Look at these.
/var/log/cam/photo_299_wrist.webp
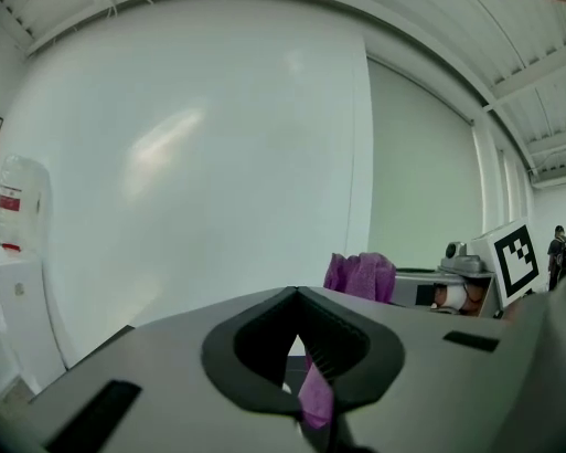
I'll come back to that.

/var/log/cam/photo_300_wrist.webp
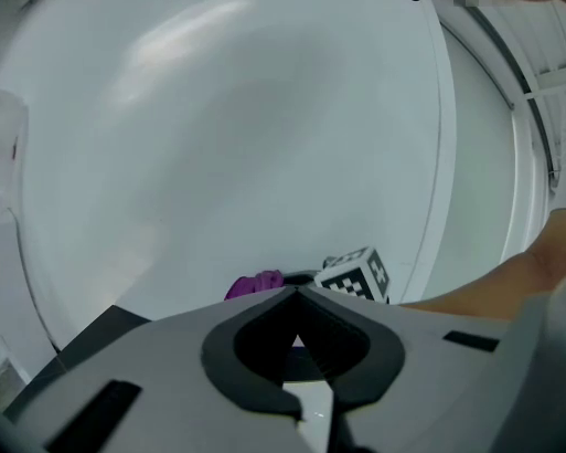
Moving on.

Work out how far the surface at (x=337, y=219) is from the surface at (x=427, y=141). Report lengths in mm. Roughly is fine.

359 mm.

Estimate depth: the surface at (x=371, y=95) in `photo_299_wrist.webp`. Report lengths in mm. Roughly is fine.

853 mm.

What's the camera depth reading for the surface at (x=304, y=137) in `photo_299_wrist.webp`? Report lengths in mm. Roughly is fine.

588 mm.

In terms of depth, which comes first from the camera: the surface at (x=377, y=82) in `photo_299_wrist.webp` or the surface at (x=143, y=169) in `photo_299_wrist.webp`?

The surface at (x=143, y=169) in `photo_299_wrist.webp`.

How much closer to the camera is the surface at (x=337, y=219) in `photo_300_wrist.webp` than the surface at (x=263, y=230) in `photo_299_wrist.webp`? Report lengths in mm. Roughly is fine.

227 mm.

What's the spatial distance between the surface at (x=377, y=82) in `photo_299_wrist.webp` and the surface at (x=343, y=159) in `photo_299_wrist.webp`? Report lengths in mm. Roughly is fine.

951 mm.

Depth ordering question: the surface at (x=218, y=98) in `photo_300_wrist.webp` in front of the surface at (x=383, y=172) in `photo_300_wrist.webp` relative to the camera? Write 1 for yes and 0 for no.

1

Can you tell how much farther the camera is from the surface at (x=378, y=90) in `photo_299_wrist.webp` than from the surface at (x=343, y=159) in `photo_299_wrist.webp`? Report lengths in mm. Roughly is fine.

247 mm.

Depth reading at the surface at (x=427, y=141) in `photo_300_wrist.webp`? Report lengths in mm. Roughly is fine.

334 mm.

